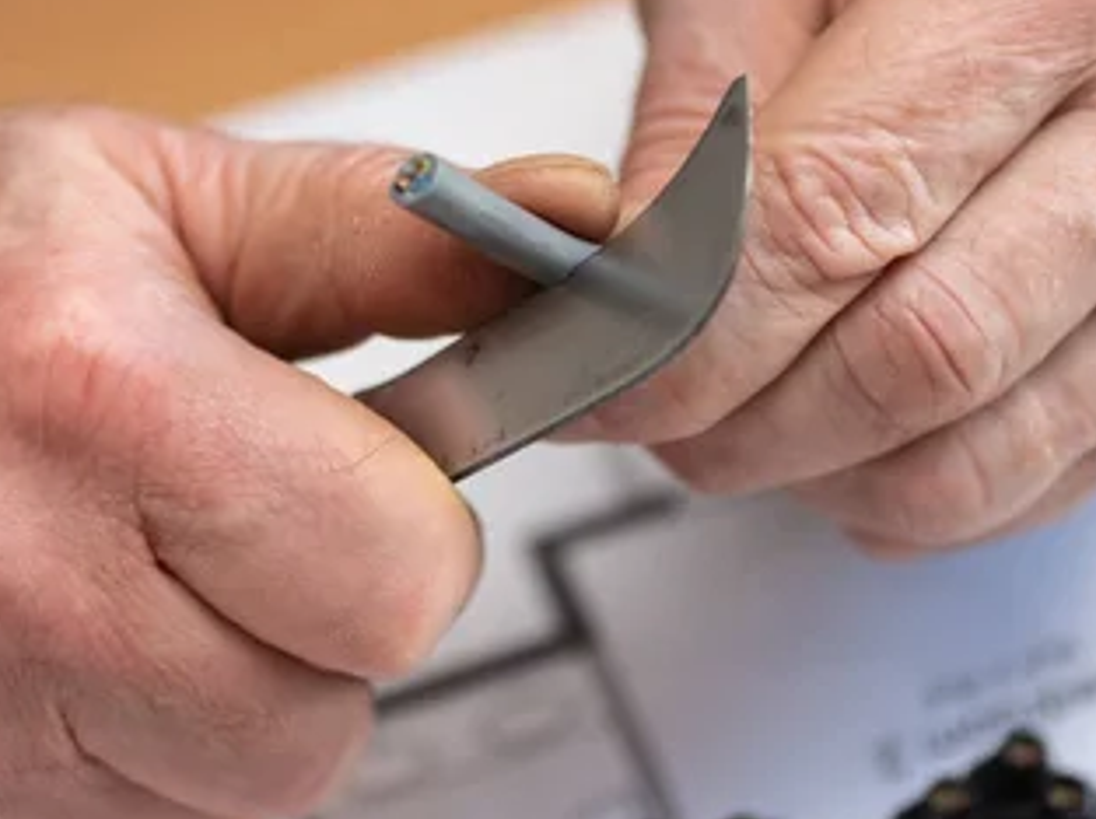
Question: Tell me the distance from the camera to the grey electrical cable near 488,222. Give it in inches. A rough figure will do. Spell it out.
Answer: eleven inches

